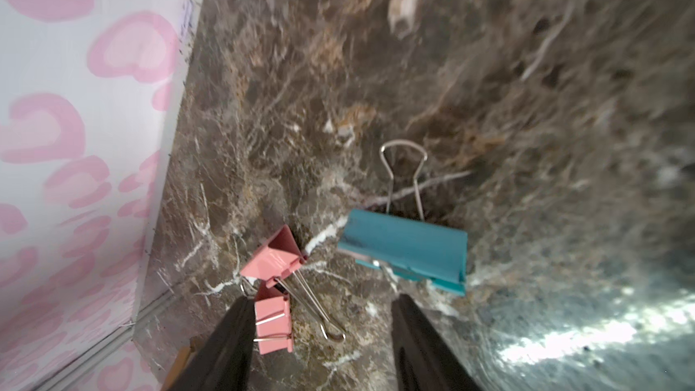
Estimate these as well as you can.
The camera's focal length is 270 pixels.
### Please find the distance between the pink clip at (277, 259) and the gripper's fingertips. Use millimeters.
84 millimeters

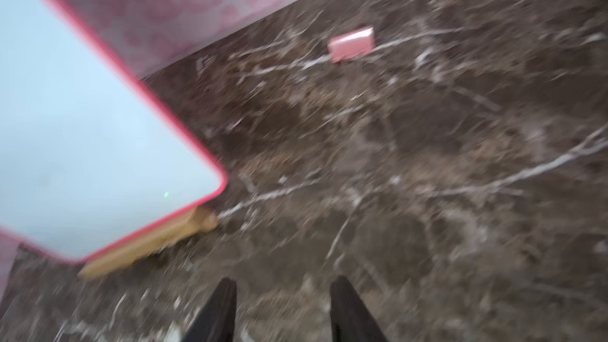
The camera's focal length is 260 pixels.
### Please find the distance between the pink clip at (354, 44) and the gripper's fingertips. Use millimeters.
287 millimeters

